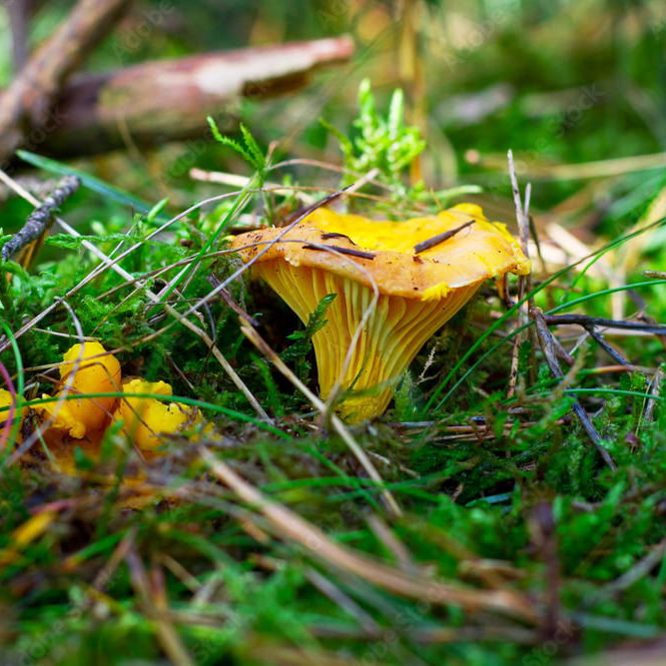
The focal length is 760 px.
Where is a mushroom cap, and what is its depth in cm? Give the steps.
Location: (396, 252)
Endpoints: (232, 246), (525, 258)
Size in pixels = sqrt((525 - 232)**2 + (258 - 246)**2) = 293 px
Real size ~ 5.3 cm
Distance = focal length * real size / size in pixels = 760 * 5.3 / 293 = 13.7 cm
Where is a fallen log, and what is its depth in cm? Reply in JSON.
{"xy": [75, 113], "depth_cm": 27.2}
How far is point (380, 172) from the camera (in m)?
0.195
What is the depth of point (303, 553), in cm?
11.0
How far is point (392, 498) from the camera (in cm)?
12.4
